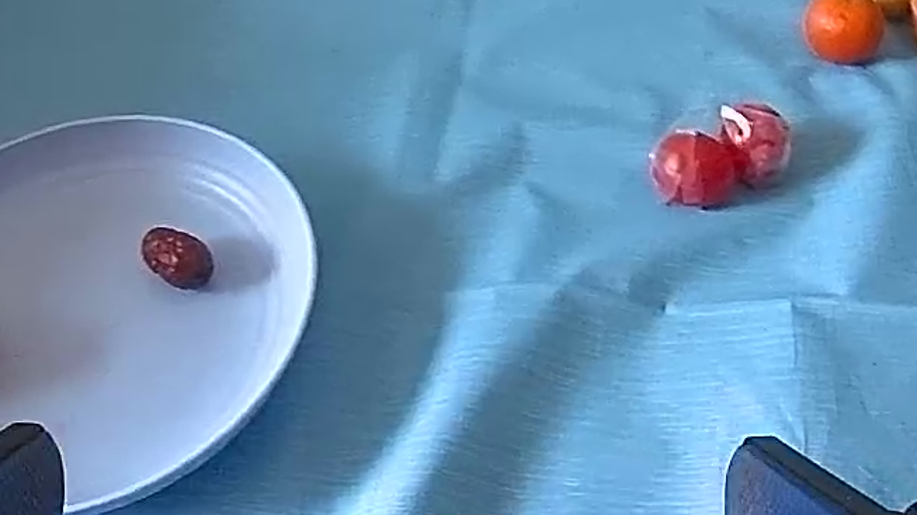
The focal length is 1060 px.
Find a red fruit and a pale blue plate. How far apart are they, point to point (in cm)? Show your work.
Red fruit: pixel (697, 169), depth ≈ 39.7 cm
Pale blue plate: pixel (135, 371), depth ≈ 37.8 cm
Gap across the image ≈ 22.6 cm
Depth gap = 39.7 − 37.8 = 1.9 cm
Straight-line distance = √(gap across the image² + depth gap²) = √(22.6² + 1.9²) = 22.7 cm
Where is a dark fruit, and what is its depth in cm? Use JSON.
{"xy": [174, 257], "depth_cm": 39.6}
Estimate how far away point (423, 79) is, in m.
0.486
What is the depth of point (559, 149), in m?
0.442
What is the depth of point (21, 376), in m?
0.381
